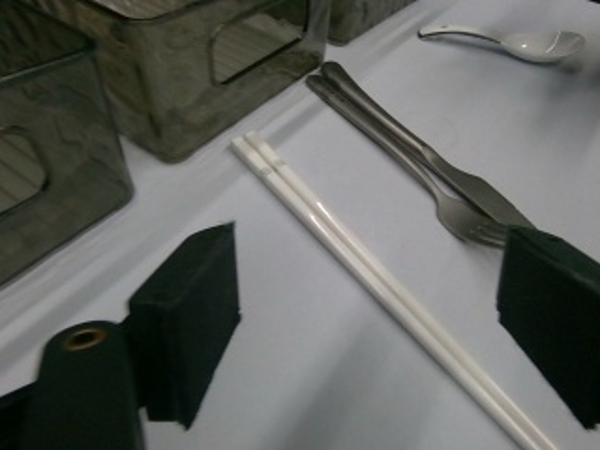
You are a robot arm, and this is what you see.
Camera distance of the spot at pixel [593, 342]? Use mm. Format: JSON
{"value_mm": 68}
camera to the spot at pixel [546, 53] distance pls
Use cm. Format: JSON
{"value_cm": 33}
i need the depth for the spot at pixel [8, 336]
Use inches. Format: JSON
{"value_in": 7}
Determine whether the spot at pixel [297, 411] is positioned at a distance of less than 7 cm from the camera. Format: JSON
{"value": false}
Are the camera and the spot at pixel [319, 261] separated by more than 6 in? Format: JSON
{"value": true}
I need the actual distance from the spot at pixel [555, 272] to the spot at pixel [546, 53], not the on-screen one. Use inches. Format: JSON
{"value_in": 13}
